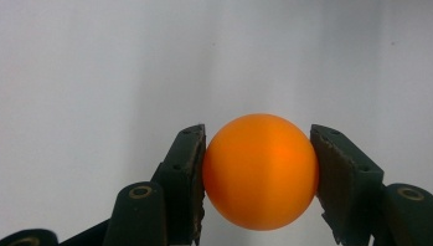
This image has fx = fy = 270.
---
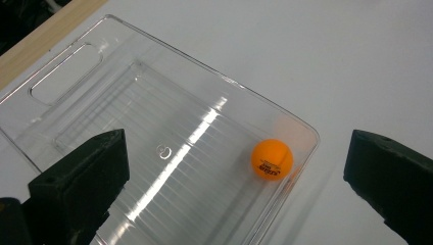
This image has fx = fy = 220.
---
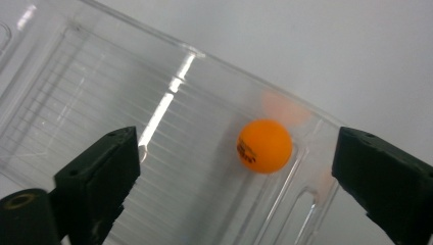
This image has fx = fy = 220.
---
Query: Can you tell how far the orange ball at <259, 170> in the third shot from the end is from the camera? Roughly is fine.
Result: 71 mm.
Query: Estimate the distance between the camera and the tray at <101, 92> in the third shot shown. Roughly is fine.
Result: 207 mm.
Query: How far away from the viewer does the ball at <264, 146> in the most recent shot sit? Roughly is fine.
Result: 150 mm.
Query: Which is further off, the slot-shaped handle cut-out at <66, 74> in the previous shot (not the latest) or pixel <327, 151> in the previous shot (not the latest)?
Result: The slot-shaped handle cut-out at <66, 74> in the previous shot (not the latest).
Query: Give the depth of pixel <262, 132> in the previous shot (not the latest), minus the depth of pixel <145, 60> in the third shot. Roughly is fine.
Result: 49 mm.
